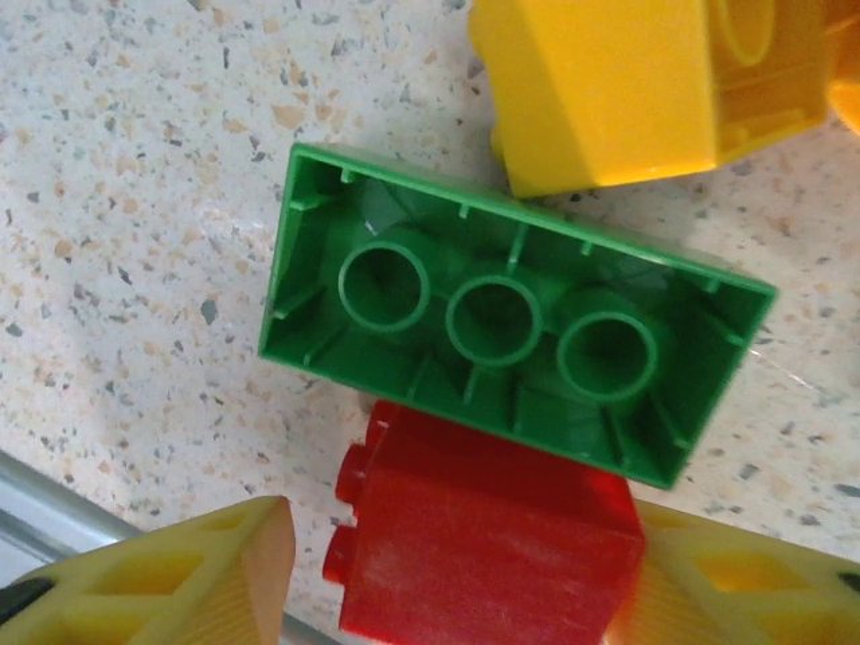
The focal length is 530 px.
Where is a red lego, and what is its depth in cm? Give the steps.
Pixel: (488, 538)
Opposite edges: (354, 513), (625, 594)
Size in pixels = √((625 − 354)² + (594 − 513)²) = 283 px
True size ≈ 3.8 cm
Depth = focal length × true size ÷ size in pixels = 530 × 3.8 ÷ 283 = 7.1 cm
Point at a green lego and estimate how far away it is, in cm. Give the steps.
Pixel: (578, 341)
Opposite edges: (277, 244), (726, 384)
Size in pixels = √((726 − 277)² + (384 − 244)²) = 470 px
True size ≈ 6.2 cm
Depth = focal length × true size ÷ size in pixels = 530 × 6.2 ÷ 470 = 7.0 cm
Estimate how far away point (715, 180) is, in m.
0.08
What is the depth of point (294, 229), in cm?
7.3
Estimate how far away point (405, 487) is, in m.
0.07
